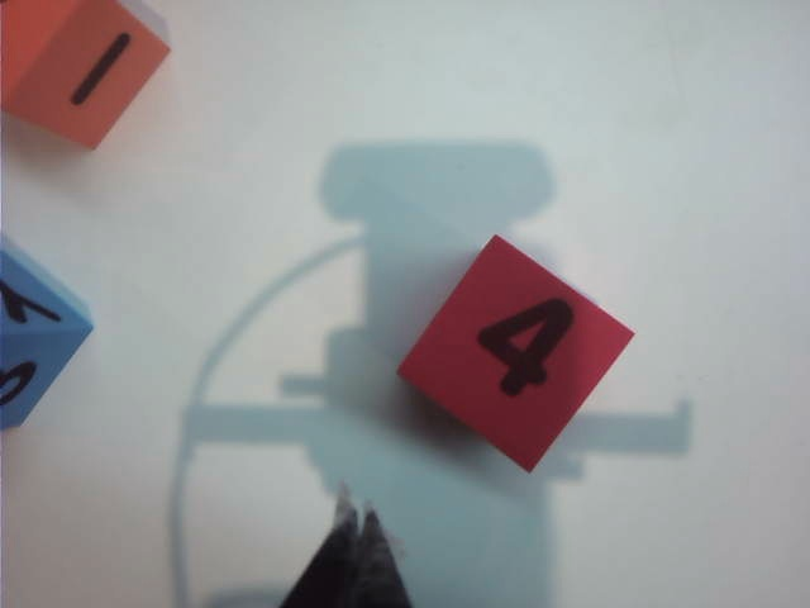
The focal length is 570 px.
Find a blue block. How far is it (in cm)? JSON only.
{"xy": [46, 323], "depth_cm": 20.6}
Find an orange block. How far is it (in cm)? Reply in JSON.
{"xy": [80, 57], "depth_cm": 19.2}
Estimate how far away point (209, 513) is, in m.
0.226
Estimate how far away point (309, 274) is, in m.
0.224
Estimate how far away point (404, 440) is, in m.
0.221
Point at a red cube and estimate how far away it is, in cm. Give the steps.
Position in the image: (515, 348)
Edge pixels: (462, 420), (564, 284)
Size in the image = √((564 − 462)² + (420 − 284)²) = 170 px
Real size ≈ 5.0 cm
Distance = focal length × real size ÷ size in the image = 570 × 5.0 ÷ 170 = 16.8 cm
